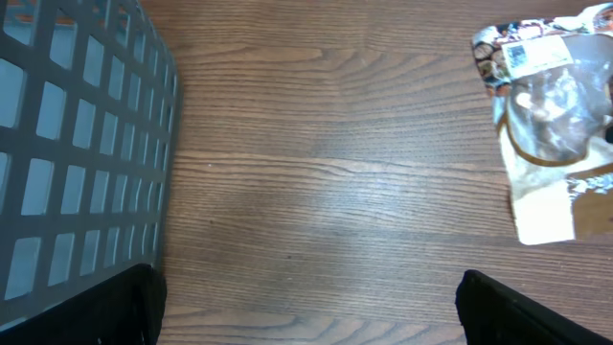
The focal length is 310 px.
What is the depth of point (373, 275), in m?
0.320
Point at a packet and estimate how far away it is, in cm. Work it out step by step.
Position in the image: (543, 57)
Endpoints: (541, 19), (584, 237)
Size in the image = sqrt((584 - 541)^2 + (237 - 19)^2) = 222 px
Actual size: about 24.3 cm
Distance = focal length * actual size / size in the image = 310 * 24.3 / 222 = 33.9 cm
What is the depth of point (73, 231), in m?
0.170
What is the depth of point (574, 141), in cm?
33.1
